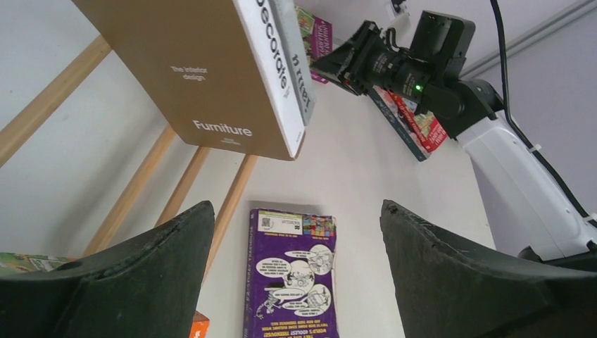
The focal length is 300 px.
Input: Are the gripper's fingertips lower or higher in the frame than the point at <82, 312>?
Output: higher
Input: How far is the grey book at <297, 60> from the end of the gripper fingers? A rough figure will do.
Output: around 212 mm
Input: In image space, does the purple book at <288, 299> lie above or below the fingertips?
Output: below
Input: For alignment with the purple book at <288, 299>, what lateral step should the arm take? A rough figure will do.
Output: left by 13 mm
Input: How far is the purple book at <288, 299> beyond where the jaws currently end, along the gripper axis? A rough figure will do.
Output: around 41 mm
